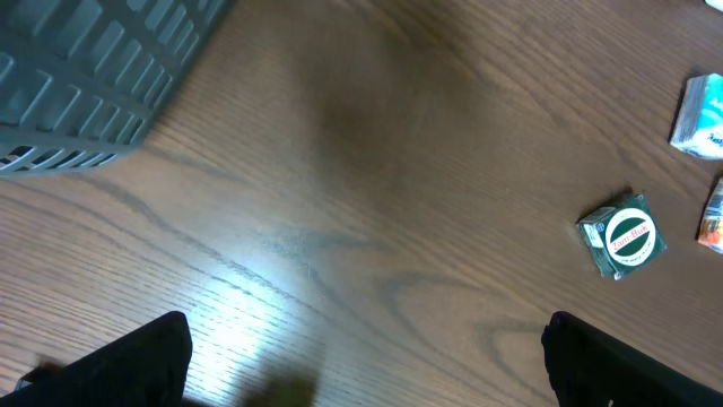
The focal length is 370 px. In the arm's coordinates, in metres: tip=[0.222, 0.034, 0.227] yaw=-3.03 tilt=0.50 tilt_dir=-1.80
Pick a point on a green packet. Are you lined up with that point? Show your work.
Green packet: pixel (618, 230)
Going straight down, the gripper lands at: (316, 244)
Error right in the image ≈ 0.287 m
Error up in the image ≈ 0.013 m
Image right, in the arm's axes = (cos(yaw), sin(yaw)) = (cos(-3.03), sin(-3.03)) = (-0.994, -0.111)
Image up, in the arm's axes = (-sin(yaw), cos(yaw)) = (0.111, -0.994)
Move = error right * image right + error up * image up = 0.287 * (-0.994, -0.111) + 0.013 * (0.111, -0.994) = (-0.284, -0.045) m
Target = tip + move = (0.222, 0.034) + (-0.284, -0.045) = (-0.062, -0.011) m
Distance to move = sqrt((-0.284)^2 + (-0.045)^2) = 0.288 m
Lined up (within 0.02 m)? 0.288 >= 0.02, so no
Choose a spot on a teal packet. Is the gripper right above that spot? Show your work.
Teal packet: pixel (696, 139)
Going straight down, the gripper lands at: (316, 244)
Error right in the image ≈ 0.368 m
Error up in the image ≈ 0.103 m
Image right, in the arm's axes = (cos(yaw), sin(yaw)) = (cos(-3.03), sin(-3.03)) = (-0.994, -0.111)
Image up, in the arm's axes = (-sin(yaw), cos(yaw)) = (0.111, -0.994)
Move = error right * image right + error up * image up = 0.368 * (-0.994, -0.111) + 0.103 * (0.111, -0.994) = (-0.354, -0.143) m
Target = tip + move = (0.222, 0.034) + (-0.354, -0.143) = (-0.132, -0.109) m
Distance to move = sqrt((-0.354)^2 + (-0.143)^2) = 0.382 m
Lined up (within 0.02 m)? 0.382 >= 0.02, so no
